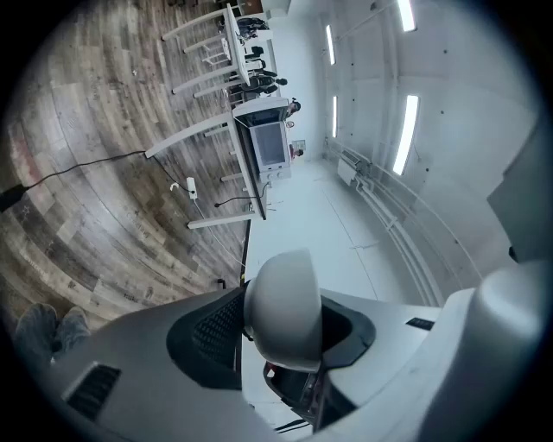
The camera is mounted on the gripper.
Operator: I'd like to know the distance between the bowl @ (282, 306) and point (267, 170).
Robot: Somewhere around 0.98 meters.
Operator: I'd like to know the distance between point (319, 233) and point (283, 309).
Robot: Somewhere around 2.66 meters.
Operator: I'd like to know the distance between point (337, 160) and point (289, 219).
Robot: Somewhere around 3.12 meters.
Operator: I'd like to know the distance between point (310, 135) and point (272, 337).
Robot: Somewhere around 5.60 meters.
